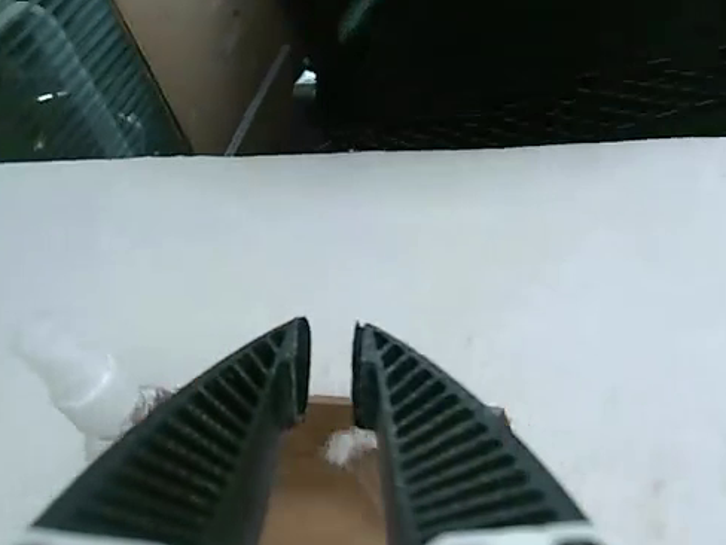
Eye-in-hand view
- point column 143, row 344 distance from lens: 0.382 m.
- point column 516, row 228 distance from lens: 0.392 m.
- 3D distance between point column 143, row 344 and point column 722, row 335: 0.300 m.
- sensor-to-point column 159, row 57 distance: 1.272 m.
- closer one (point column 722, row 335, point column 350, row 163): Point column 722, row 335.
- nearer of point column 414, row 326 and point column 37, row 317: Point column 414, row 326.
